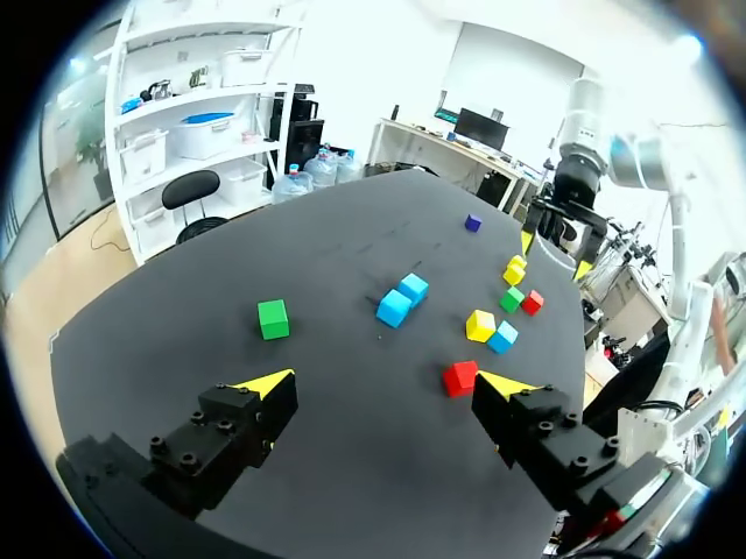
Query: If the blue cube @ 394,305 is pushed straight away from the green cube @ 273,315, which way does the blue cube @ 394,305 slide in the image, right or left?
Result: right
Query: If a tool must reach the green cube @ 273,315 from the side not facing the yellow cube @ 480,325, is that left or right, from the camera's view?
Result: left
